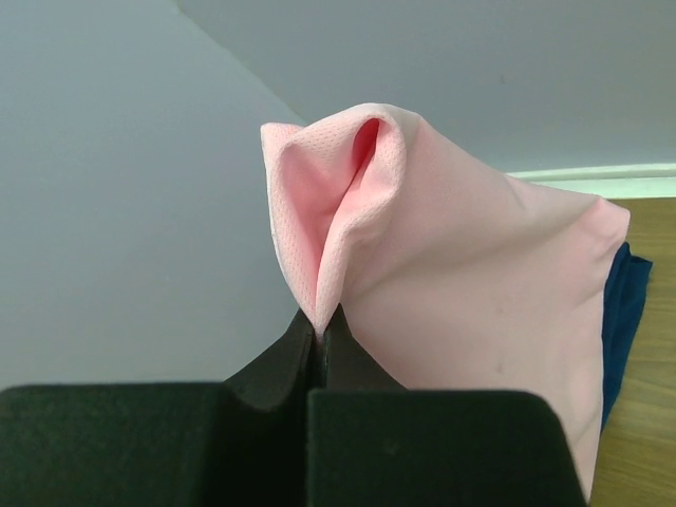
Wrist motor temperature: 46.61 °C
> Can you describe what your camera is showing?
A dark gripper is pinching a bunched-up piece of light pink fabric in front of a plain grey wall, with a dark blue piece of cloth and a wooden surface visible on the right.
> i need the depth for the surface at (61, 380)
(in inches) A rough figure will do. Answer in JSON.
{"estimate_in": 12}
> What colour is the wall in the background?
The wall is grey.
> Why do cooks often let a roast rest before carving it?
Resting lets the juices settle back into the meat, so less runs out when it is cut.
> What's the camera's distance to the surface at (336, 365), in inches? A rough figure will do. Answer in JSON.
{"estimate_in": 3}
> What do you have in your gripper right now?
A piece of light pink fabric.
> Between the surface at (349, 157) and the light pink t-shirt near (465, 285), what's closest to the camera? Answer in JSON.
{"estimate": "surface at (349, 157)"}
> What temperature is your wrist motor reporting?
My wrist motor is reporting 46.61 °C.
